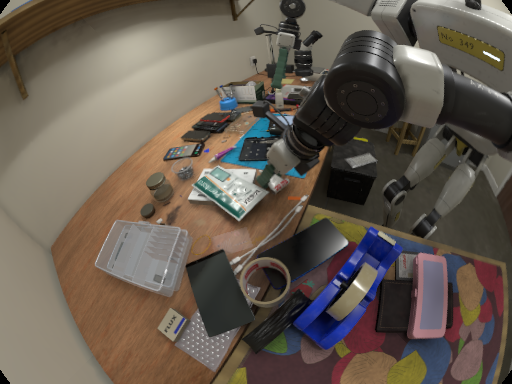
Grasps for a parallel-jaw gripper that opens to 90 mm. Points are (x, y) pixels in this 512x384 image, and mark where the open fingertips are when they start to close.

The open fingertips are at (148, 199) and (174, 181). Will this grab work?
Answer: Yes

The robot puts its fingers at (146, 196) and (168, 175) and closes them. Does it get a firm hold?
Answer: Yes

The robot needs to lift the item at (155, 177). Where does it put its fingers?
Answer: [[148, 195], [170, 179]]

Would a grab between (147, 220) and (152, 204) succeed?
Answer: No

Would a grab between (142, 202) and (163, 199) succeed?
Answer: No

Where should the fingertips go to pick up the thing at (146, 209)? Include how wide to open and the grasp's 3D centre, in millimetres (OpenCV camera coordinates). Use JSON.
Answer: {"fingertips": [[138, 215], [160, 209]], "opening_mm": 76, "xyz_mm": [-286, 55, 446]}

